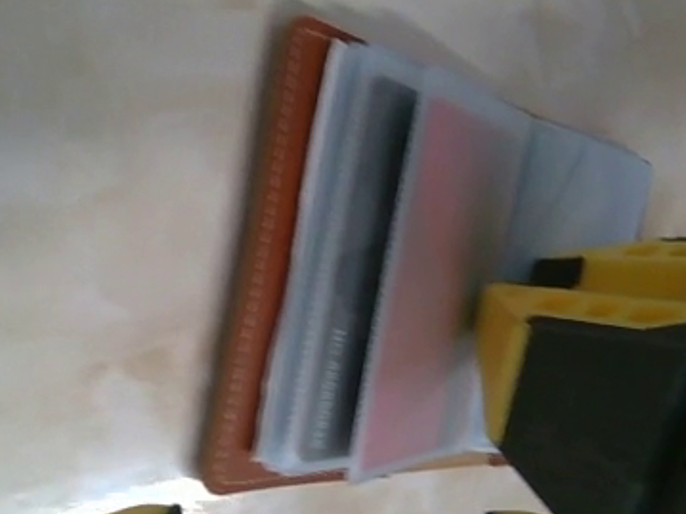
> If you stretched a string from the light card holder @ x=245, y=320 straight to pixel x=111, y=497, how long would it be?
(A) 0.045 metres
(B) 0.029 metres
A
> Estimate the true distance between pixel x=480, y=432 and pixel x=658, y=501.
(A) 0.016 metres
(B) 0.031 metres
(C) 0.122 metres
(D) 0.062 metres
D
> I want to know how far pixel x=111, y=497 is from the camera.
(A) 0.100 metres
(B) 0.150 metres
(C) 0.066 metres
B
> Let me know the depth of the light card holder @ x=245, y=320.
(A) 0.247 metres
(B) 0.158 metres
B
